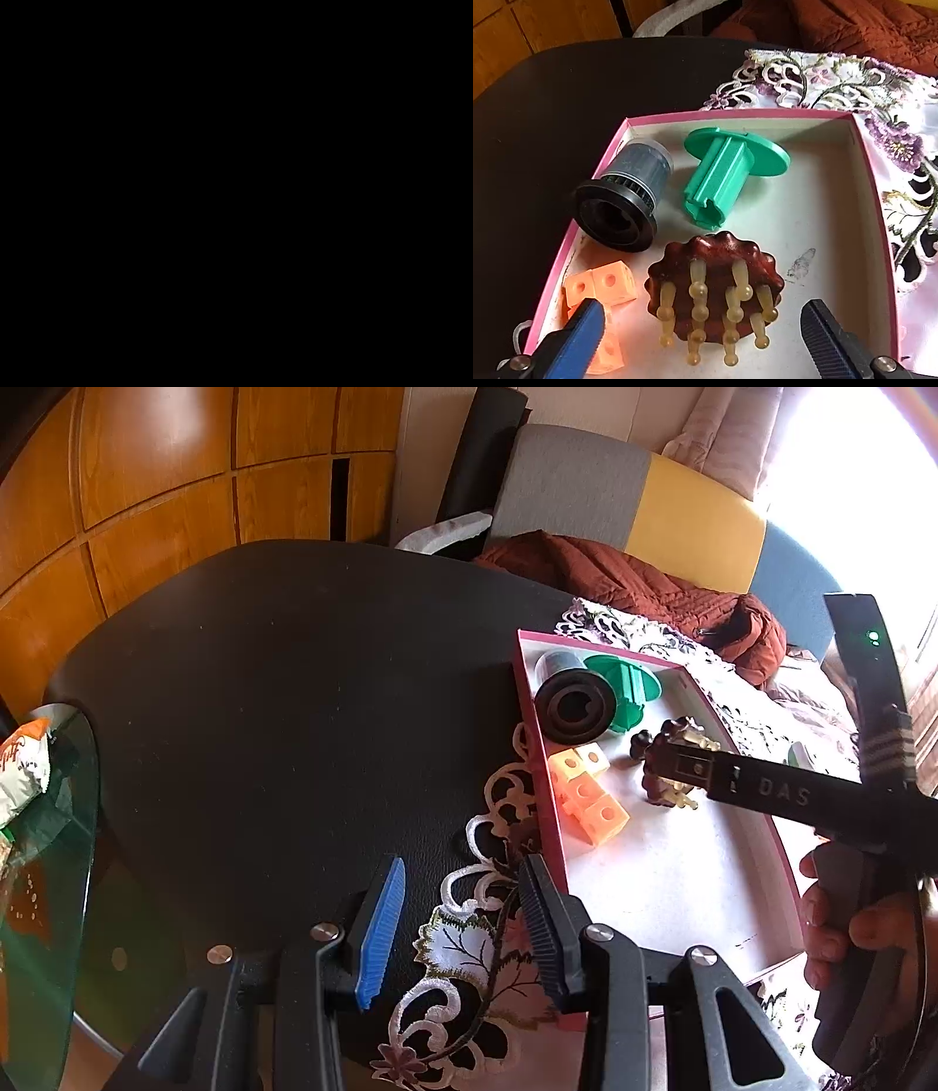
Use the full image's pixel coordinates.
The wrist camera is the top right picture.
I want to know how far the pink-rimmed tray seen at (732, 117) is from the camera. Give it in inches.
8.8 in

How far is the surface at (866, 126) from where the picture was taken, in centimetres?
22.4 cm

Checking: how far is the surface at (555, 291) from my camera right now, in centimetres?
15.4 cm

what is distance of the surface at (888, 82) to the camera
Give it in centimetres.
26.0 cm

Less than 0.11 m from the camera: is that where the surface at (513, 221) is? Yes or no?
No

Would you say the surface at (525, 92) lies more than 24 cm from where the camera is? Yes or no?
Yes

